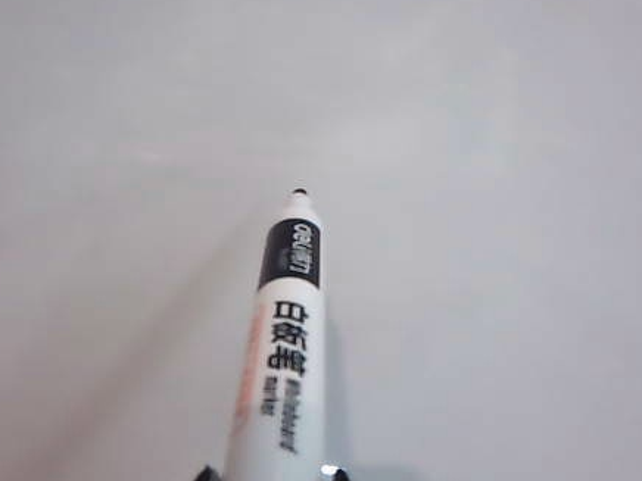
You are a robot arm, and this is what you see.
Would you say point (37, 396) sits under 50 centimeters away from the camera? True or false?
true

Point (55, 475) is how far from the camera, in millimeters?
398 millimeters

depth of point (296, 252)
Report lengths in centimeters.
14.9 centimeters

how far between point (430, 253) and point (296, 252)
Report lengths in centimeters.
15.5 centimeters

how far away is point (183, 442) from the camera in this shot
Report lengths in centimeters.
36.3 centimeters

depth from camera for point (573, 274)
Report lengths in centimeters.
28.4 centimeters

